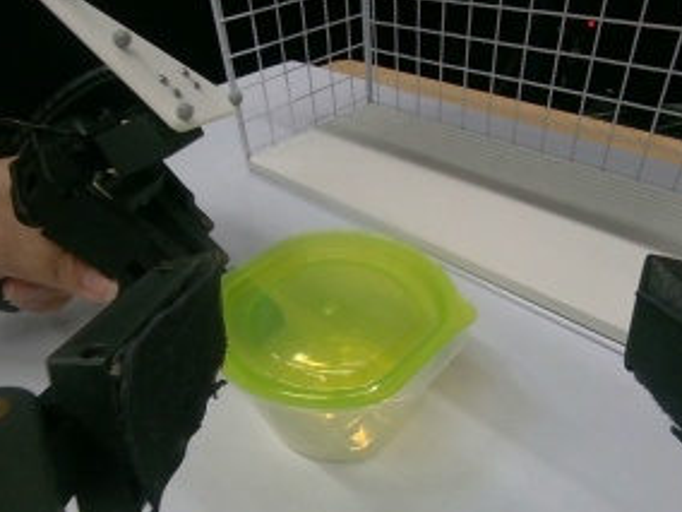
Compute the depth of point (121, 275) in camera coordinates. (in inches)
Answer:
Depth: 9.4 in.
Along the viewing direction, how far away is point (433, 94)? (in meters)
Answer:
The camera is 0.523 m from point (433, 94).
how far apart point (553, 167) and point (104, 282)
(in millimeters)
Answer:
320 mm
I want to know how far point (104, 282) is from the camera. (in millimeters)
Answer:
Estimated at 244 mm.
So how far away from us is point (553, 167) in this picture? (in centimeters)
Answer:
Close to 39.3 cm.
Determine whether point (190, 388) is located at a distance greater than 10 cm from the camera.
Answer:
Nope
